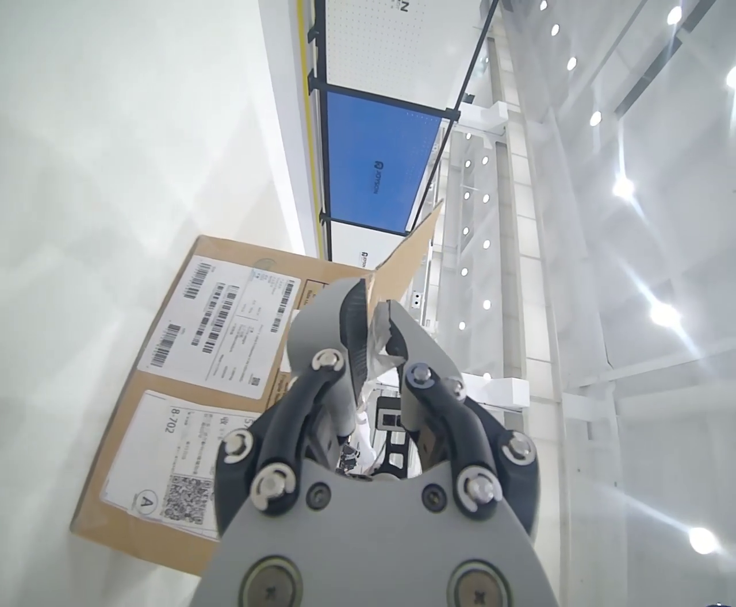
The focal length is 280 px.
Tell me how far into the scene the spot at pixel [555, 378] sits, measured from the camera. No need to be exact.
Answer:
445 centimeters
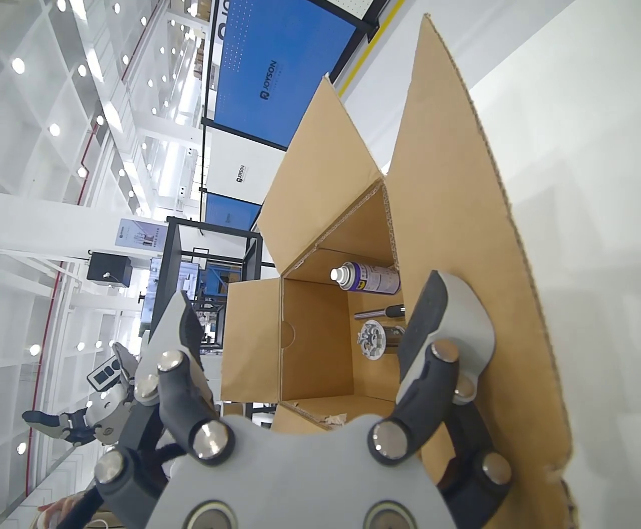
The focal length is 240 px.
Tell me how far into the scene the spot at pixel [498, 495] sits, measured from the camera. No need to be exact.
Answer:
6 centimeters
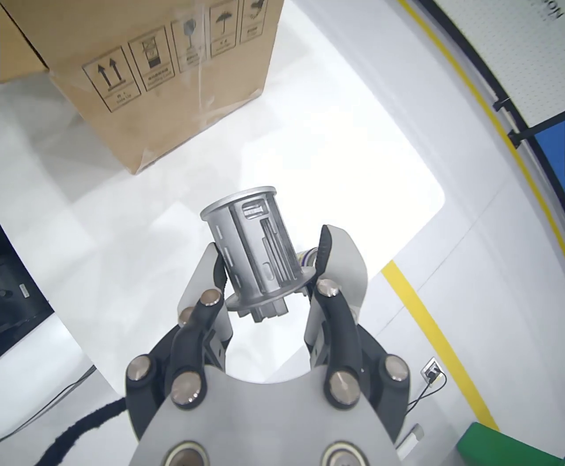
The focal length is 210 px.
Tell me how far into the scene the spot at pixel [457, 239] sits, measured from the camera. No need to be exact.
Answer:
122 centimeters
